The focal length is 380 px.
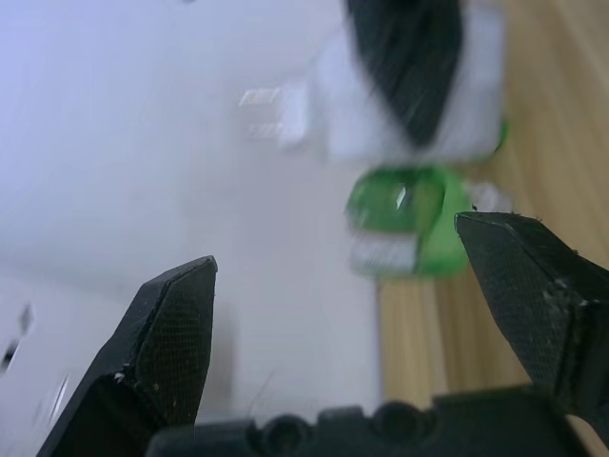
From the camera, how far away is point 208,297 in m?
0.098

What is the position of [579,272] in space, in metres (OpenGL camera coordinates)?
(0.048, -0.008, -0.065)

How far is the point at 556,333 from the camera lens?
6.5cm

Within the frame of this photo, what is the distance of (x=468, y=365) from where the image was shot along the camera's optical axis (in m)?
0.234

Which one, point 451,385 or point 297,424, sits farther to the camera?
point 451,385

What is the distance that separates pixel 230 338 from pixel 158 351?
7.29 inches

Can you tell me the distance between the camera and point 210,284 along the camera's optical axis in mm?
100

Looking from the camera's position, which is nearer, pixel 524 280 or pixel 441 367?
pixel 524 280

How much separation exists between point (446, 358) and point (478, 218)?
0.183 m

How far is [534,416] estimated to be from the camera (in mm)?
52

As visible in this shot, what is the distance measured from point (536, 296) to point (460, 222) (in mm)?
39

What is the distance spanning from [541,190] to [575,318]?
0.205 meters

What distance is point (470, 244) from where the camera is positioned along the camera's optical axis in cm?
10.0

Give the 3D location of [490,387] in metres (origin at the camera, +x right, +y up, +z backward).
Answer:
(0.109, -0.093, -0.218)

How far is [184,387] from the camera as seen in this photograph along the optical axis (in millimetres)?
75

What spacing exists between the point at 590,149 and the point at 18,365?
31.9cm

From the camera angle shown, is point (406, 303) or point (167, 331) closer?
point (167, 331)

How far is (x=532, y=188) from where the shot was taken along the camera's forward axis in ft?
0.783

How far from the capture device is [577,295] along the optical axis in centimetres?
6.0

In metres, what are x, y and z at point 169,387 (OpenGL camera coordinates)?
(-0.025, -0.030, -0.070)

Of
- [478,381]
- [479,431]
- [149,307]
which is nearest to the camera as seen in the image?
[479,431]

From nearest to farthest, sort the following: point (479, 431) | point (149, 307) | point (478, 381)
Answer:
point (479, 431) < point (149, 307) < point (478, 381)

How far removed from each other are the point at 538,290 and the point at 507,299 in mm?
12
